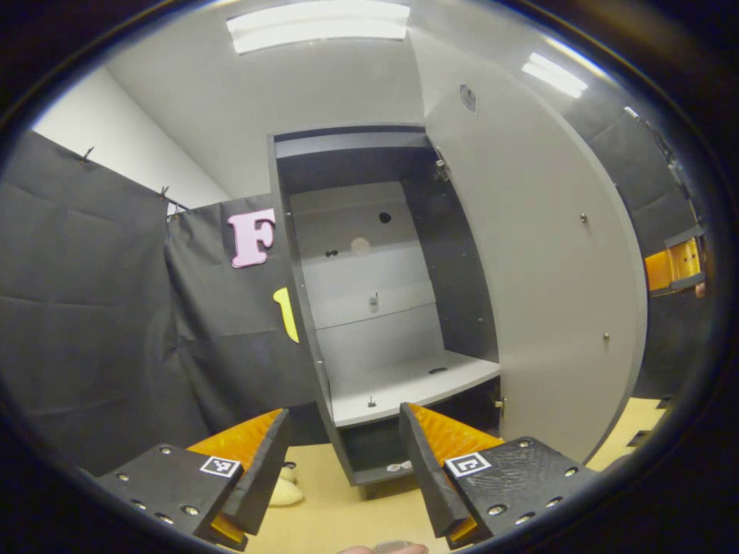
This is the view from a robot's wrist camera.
Operator: farther from camera: the dark cabinet near (350,146) or the spot at pixel (195,303)?
Robot: The spot at pixel (195,303).
Operator: farther from camera: the spot at pixel (356,101) or the spot at pixel (261,268)?
Robot: The spot at pixel (356,101).
Operator: farther from camera: the spot at pixel (418,198) or the spot at pixel (201,165)?
Robot: The spot at pixel (201,165).
Operator: farther from camera: the spot at pixel (509,238) or the spot at pixel (337,320)?
Robot: The spot at pixel (337,320).
Operator: Tell me how far it is between the dark cabinet near (350,146) and the spot at pixel (261,268).
Robot: Approx. 0.768 m.
Operator: Can you estimate how far the spot at pixel (356,101) is from the spot at pixel (201,165)?
Robot: Approx. 1.725 m.
Operator: What is the direct line distance between the spot at pixel (418,198) and the spot at pixel (509,238)?
Robot: Approx. 0.359 m.
